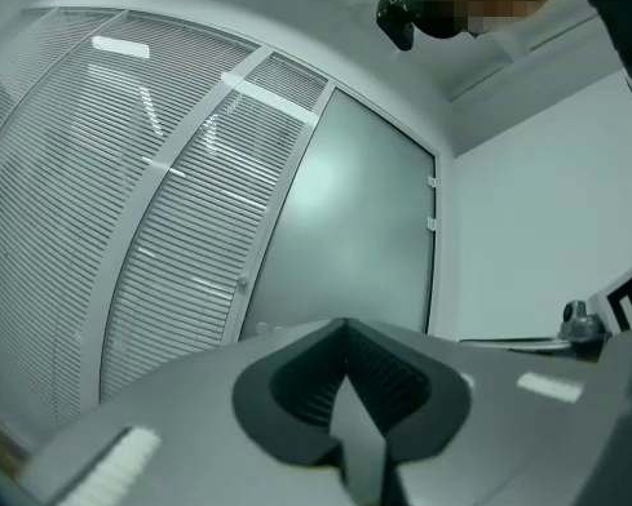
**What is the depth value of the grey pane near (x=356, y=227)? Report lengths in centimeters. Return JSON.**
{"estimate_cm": 79.4}

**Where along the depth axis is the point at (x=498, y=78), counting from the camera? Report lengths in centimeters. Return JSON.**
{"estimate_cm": 79.7}

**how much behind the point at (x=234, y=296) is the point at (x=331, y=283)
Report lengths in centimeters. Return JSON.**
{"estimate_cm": 13.1}

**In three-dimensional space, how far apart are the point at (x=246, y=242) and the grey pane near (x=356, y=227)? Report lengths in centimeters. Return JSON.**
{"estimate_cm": 43.2}

